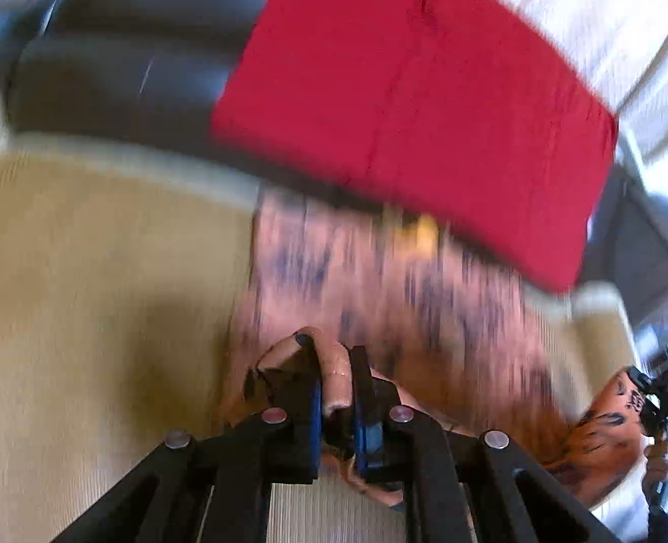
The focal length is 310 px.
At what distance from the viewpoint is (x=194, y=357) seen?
227 mm

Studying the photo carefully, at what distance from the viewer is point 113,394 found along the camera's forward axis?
0.176 m

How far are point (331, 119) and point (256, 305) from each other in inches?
12.06

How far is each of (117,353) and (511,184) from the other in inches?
25.65

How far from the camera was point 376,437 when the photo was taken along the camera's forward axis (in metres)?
0.075

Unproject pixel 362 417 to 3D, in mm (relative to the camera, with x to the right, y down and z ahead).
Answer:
(8, 42, 83)

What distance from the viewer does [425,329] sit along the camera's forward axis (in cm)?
36.2

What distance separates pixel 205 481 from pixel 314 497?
7.79 inches

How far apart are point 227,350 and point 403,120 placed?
16.56 inches

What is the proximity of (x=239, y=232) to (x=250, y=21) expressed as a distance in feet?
1.101

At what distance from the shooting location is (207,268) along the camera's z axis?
0.925ft

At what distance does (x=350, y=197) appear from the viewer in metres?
0.492

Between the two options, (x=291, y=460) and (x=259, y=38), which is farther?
(x=259, y=38)

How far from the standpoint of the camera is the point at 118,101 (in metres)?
0.342

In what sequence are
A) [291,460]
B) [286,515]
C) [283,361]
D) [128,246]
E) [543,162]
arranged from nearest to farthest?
[291,460], [283,361], [286,515], [128,246], [543,162]

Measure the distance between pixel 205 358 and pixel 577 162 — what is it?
0.764m

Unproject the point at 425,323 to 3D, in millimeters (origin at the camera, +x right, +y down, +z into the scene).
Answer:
(112, 64, 368)

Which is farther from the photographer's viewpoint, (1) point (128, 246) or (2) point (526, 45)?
(2) point (526, 45)

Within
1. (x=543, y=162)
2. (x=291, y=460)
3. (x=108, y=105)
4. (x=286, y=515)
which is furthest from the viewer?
(x=543, y=162)

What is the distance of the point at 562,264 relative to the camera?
24.89 inches

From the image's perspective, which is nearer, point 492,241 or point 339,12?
point 339,12

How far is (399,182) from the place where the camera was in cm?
49.0

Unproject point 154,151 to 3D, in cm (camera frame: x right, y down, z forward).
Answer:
(-27.4, -18.4, 39.6)
